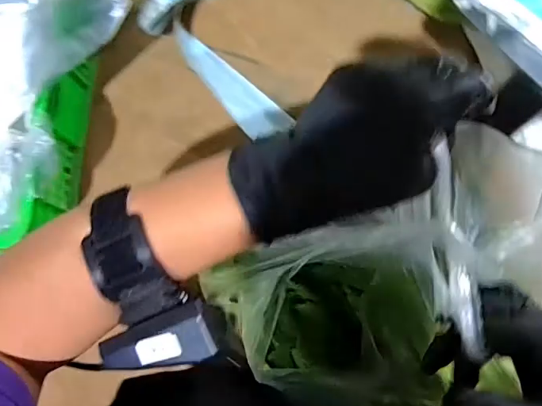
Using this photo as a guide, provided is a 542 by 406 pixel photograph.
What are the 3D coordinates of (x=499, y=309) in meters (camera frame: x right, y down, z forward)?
(0.117, 0.053, 0.226)

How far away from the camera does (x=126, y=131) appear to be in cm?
68.2

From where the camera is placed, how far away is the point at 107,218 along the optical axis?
9.27 inches

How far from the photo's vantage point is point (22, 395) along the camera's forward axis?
218 millimetres

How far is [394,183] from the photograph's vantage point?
0.231 m

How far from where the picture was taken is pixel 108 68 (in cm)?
72.3

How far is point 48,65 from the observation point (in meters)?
0.502

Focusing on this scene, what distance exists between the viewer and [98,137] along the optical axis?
68.3cm

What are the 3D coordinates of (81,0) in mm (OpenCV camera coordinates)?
(-240, -256, 538)

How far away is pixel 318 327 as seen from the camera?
1.284 feet

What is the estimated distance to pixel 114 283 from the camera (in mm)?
228
